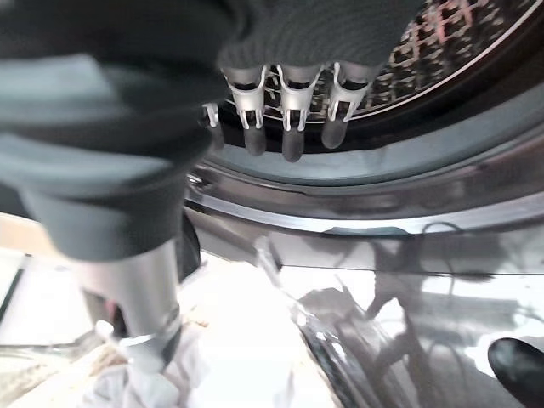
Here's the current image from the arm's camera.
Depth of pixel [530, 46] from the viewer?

17.5 centimetres

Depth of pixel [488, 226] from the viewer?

27.0 centimetres

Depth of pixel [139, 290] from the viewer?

6.9 centimetres

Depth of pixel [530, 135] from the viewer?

17.9 centimetres

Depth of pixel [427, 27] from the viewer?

37.8 centimetres

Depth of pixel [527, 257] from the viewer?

33.0 centimetres

